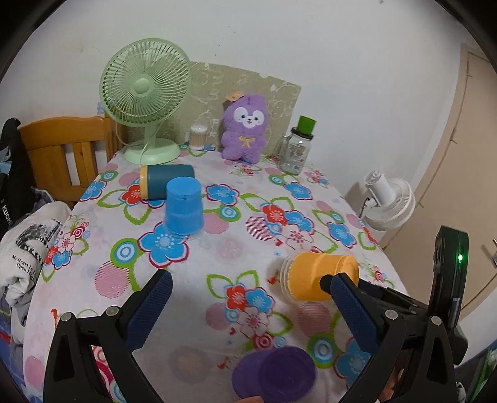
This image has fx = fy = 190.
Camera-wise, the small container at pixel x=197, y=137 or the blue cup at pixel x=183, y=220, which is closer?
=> The blue cup
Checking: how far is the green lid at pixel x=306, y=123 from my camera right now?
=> 494 mm
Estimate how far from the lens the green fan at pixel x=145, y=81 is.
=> 275 mm
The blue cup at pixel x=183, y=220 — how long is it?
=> 92 mm
